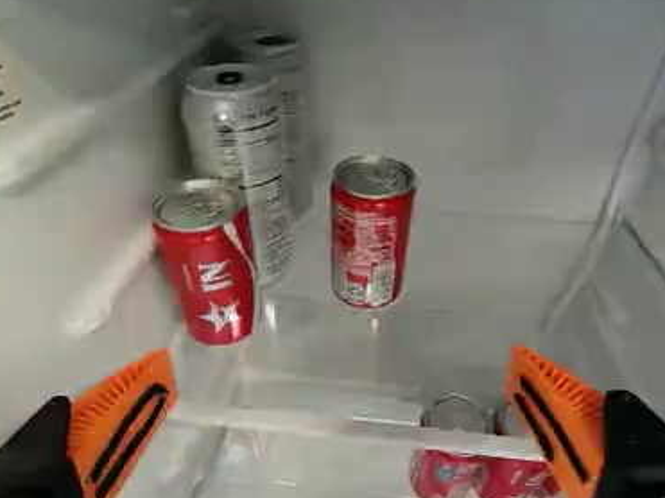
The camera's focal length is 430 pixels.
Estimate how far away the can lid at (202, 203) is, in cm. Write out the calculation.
Physical size ≈ 5.3 cm
Edges: (152, 209), (242, 200)
Size in pixels = sqrt((242 - 152)^2 + (209 - 200)^2) = 90 px
Depth = focal length * physical size / size in pixels = 430 * 5.3 / 90 = 25.3 cm
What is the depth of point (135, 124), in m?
0.247
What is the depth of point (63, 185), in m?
0.196
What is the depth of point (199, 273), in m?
0.261
